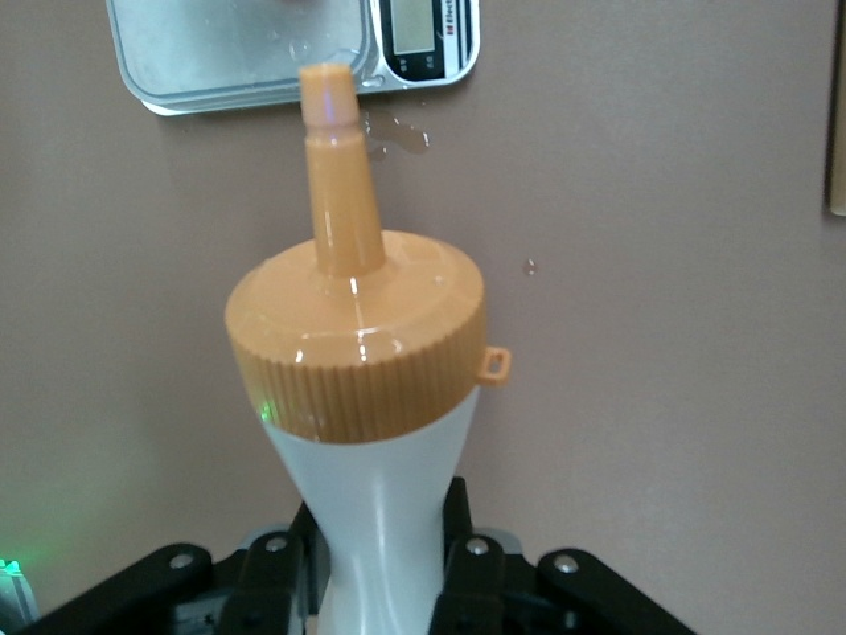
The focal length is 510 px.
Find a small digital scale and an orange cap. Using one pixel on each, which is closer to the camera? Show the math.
Small digital scale: at (192, 56), depth ≈ 27.8 cm
Orange cap: at (357, 327), depth ≈ 8.7 cm
Compare the depths: 8.7 < 27.8
Answer: orange cap
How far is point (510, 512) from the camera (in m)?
0.353
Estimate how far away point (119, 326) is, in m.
0.371
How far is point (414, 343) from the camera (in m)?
0.086
